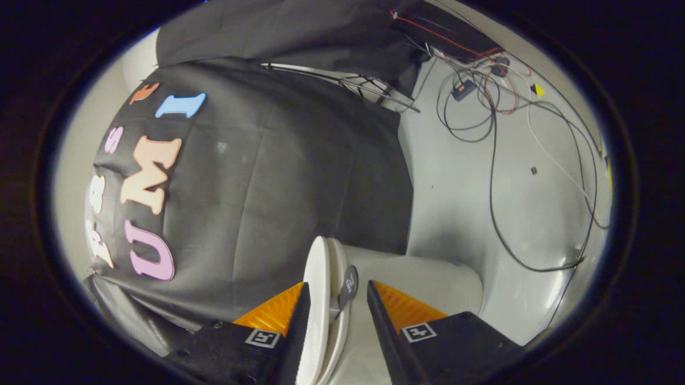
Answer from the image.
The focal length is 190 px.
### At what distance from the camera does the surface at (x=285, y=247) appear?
580 millimetres

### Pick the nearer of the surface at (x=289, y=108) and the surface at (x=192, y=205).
The surface at (x=192, y=205)

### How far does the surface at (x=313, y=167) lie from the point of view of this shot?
635 millimetres

